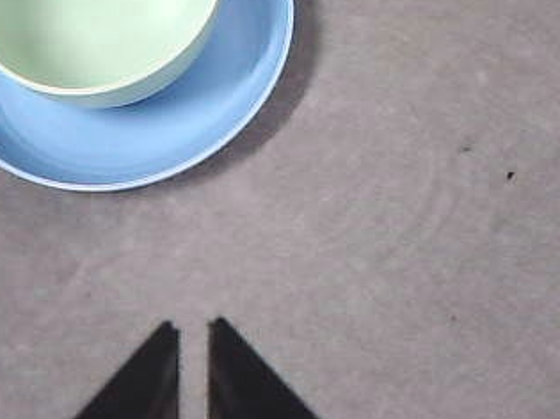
Q1. Say the depth of the blue plate at pixel (232, 79). [millimetres] Number only.
A1. 432

Q2. What distance separates the point at (416, 400) from the camera, in millimetres? Number only.
A2. 376

Q3. dist the blue plate at pixel (232, 79) to the point at (40, 43), in millimetres? Number only.
A3. 110

Q4. Identify the one closer to the camera: the point at (292, 395) or the point at (187, 79).
A4. point at (292, 395)

